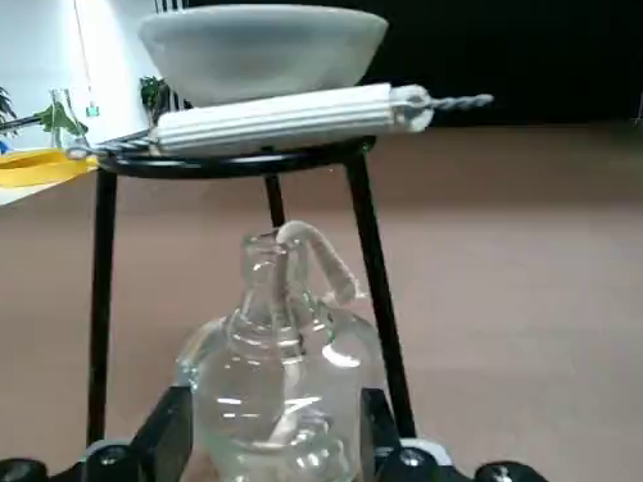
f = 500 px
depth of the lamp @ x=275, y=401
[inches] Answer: Approx. 6.7 inches
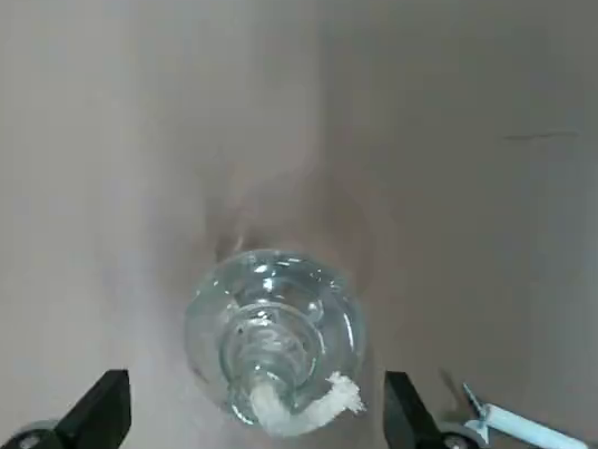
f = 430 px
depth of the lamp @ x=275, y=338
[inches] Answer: Approx. 7.2 inches
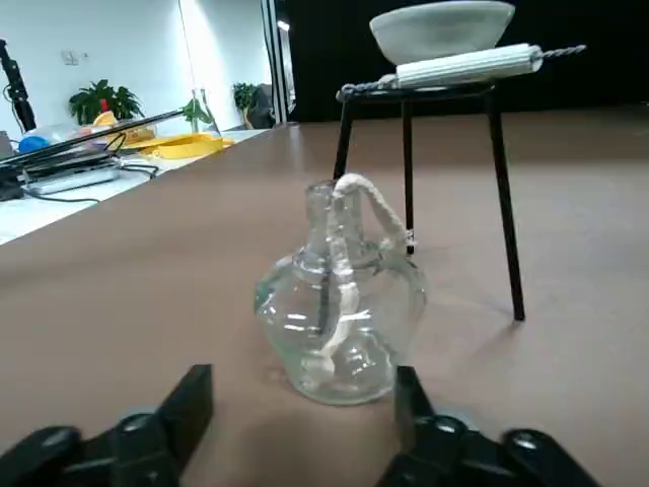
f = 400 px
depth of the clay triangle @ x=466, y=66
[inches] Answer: Approx. 7.0 inches
